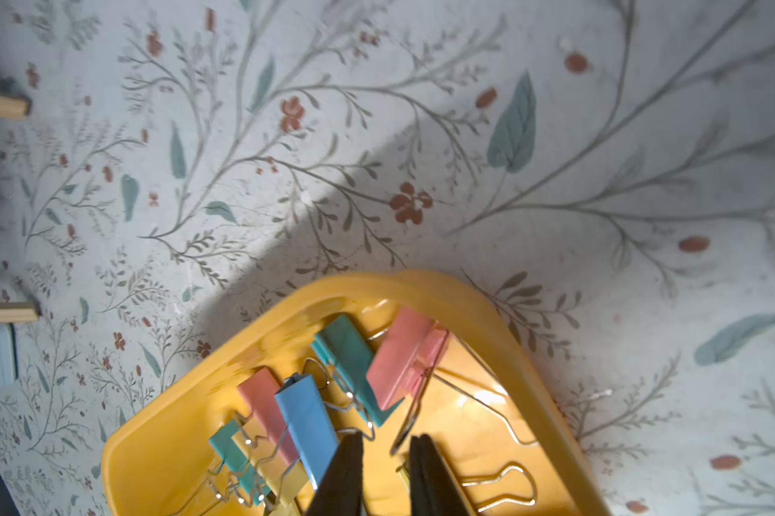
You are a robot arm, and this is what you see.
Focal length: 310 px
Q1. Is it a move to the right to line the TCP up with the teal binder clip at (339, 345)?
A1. No

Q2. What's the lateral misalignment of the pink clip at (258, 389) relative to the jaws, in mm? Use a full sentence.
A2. The left/right displacement of the pink clip at (258, 389) relative to the tool tip is 77mm left.

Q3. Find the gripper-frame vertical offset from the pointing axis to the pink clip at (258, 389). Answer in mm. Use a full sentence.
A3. The up/down move of the end effector in its own frame that lines it up with the pink clip at (258, 389) is 51mm down.

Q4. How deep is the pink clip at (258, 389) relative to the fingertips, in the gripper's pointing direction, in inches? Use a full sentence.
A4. Ignoring sideways offset, the pink clip at (258, 389) is ahead of the fingertips along the gripper's pointing direction by 2.9in.

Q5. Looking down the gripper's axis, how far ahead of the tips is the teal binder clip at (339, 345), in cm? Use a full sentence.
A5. Along the gripper's pointing direction, the teal binder clip at (339, 345) lies ahead of the fingertips by 5.8cm.

